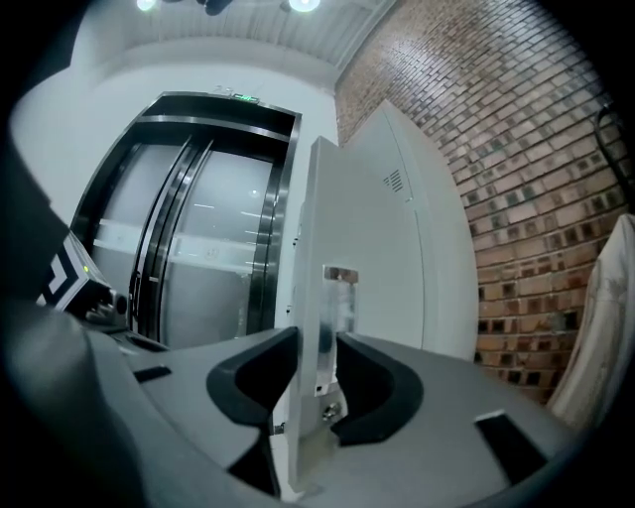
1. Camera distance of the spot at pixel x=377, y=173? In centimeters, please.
40.2 cm
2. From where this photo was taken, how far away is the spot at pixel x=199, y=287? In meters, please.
0.963 m
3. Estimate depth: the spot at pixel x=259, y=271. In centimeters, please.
117.5 cm
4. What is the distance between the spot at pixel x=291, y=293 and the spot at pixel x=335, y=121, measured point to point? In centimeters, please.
260.5 cm
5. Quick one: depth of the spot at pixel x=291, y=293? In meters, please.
1.026 m
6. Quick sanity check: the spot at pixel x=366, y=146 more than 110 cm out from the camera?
no
